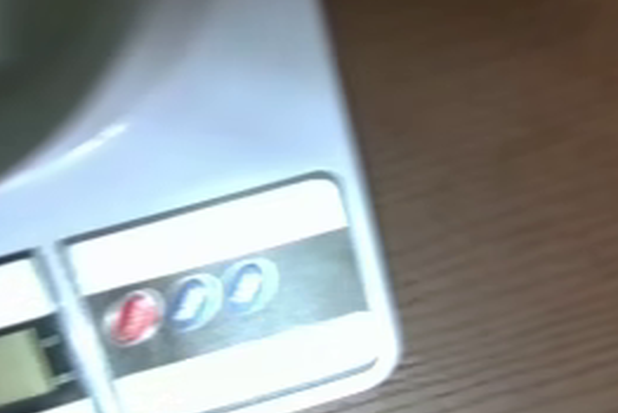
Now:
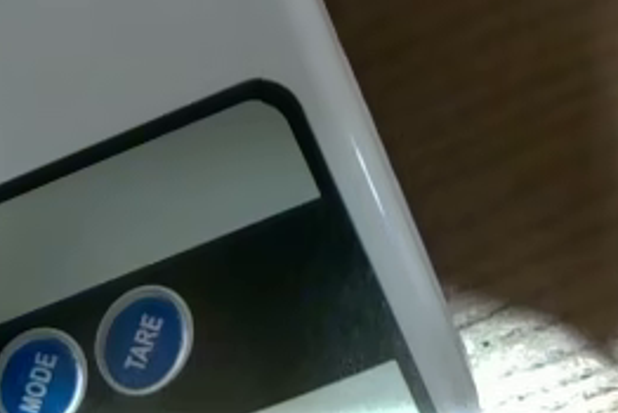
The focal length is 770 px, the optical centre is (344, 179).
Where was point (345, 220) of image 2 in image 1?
[353, 240]
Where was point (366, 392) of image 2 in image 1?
[350, 326]
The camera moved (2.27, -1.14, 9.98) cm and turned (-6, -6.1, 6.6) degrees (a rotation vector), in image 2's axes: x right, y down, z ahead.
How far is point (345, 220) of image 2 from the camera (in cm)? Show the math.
Same point in image 1: (353, 240)
Lens distortion: small
With the camera's turn undone = (353, 240) rotated by (6, 6.1, -6.6) degrees = (438, 153)
Shift in x = 438 - 345 = 93 px
Pixels from centre = 438 - 344 = 94 px
Depth = (focal length * move right - pixels from centre * move ahead) / shift = (770 * 2.27 - 94 * 9.98) / 93 = (1747.9 - 938.12) / 93 = 809.78 / 93 = 8.7 cm
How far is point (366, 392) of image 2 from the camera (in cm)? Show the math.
Same point in image 1: (350, 326)
Lens distortion: small
With the camera's turn undone = (350, 326) rotated by (6, 6.1, -6.6) degrees = (444, 238)
Shift in y = 238 - 392 = -154 px
Pixels from centre = 238 - 179 = 59 px
Depth = (focal length * move down - pixels from centre * move ahead) / shift = (770 * (-1.14) - 59 * 9.98) / (-154) = (-877.8 - 588.82) / (-154) = -1466.62 / (-154) = 9.5 cm
